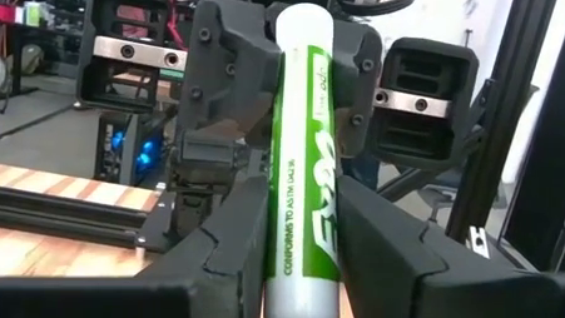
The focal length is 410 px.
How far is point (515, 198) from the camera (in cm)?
263.6
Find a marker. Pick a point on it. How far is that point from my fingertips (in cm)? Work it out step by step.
Where the fingertips would meet: pixel (303, 197), depth ~ 11.0 cm
Marker: pixel (300, 148), depth ~ 10.1 cm
Forward = object depth - fingertip depth = 10.1 - 11.0 = -0.9 cm
Right of the fingertips ~ -0.2 cm
Down from the fingertips ~ -1.4 cm
Distance = sqrt(forward**2 + right**2 + down**2) = sqrt((-0.9)**2 + (-0.2)**2 + (-1.4)**2) = 1.7 cm
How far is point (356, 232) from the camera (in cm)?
8.4
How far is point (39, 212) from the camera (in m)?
0.537
